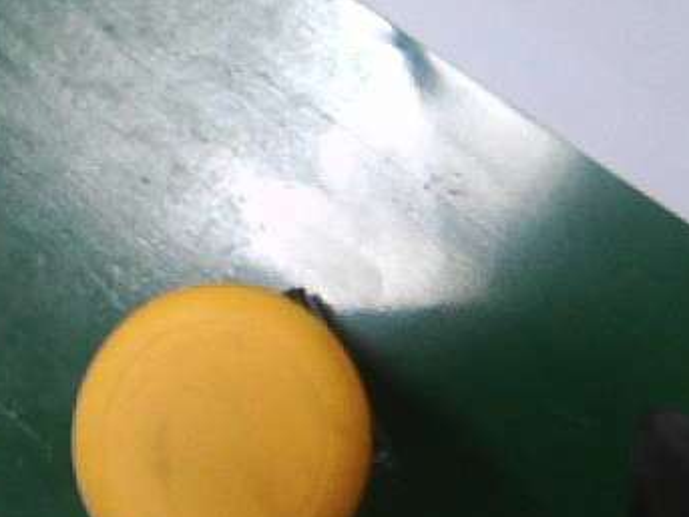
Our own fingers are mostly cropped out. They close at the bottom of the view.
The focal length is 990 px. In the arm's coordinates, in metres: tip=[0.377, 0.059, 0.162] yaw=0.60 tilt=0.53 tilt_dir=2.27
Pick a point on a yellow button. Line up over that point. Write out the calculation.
Yellow button: pixel (221, 429)
Going straight down, the gripper lands at: (317, 496)
Gap right in the picture: about -0.012 m
Gap up in the picture: about 0.008 m
Picture right, in the arm's axes = (cos(yaw), sin(yaw)) = (cos(0.60), sin(0.60)) = (0.825, 0.565)
Picture up, in the arm's axes = (-sin(yaw), cos(yaw)) = (-0.565, 0.825)
Move = gap right * picture right + gap up * picture up = -0.012 * (0.825, 0.565) + 0.008 * (-0.565, 0.825) = (-0.014, 0.000) m
Target = tip + move = (0.377, 0.059) + (-0.014, 0.000) = (0.363, 0.059) m
Distance to move = sqrt((-0.014)^2 + 0.000^2) = 0.014 m
Lined up to begin with (within 0.02 m)? 0.014 < 0.02, so yes
